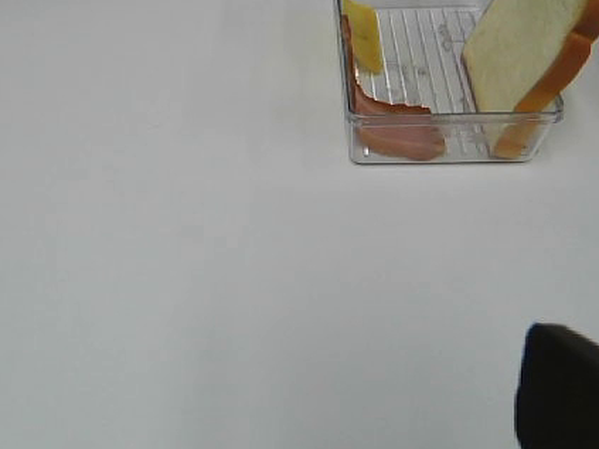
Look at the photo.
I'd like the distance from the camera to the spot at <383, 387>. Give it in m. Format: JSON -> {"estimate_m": 0.378}
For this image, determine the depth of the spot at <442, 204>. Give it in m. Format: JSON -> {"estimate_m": 0.457}
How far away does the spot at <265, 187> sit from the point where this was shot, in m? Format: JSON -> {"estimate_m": 0.462}
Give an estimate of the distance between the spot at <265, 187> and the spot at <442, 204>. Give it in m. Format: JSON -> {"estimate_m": 0.114}
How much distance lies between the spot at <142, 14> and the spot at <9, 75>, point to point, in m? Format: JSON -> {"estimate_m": 0.121}
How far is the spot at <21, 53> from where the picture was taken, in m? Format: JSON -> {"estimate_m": 0.537}
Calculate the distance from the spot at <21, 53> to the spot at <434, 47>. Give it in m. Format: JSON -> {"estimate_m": 0.325}
